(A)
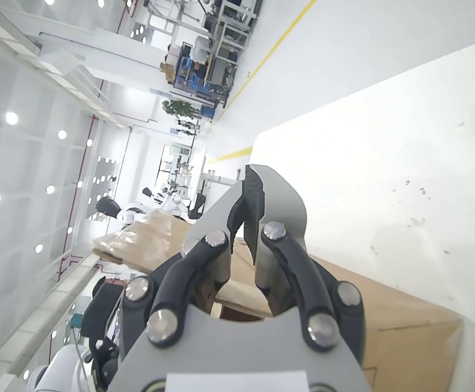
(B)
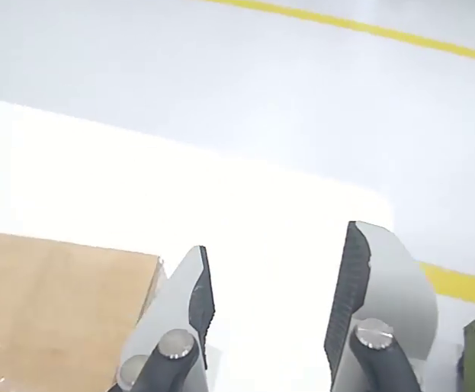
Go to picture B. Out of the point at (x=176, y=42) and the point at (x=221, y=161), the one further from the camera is the point at (x=176, y=42).
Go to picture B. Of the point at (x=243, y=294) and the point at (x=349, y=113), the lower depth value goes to the point at (x=243, y=294).
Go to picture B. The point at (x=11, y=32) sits 1.98 metres from the camera.
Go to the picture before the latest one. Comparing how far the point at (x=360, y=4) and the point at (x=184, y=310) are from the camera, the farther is the point at (x=360, y=4).
